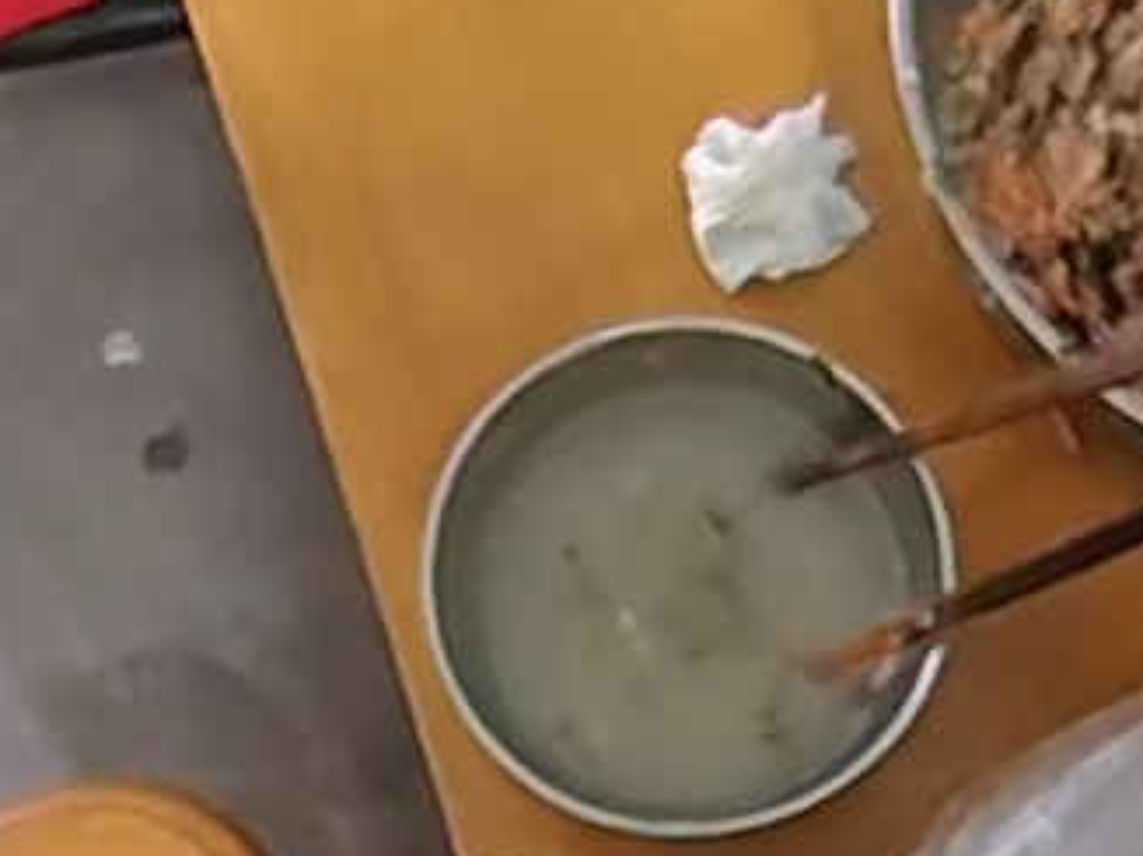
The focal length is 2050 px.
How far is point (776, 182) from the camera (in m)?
0.522
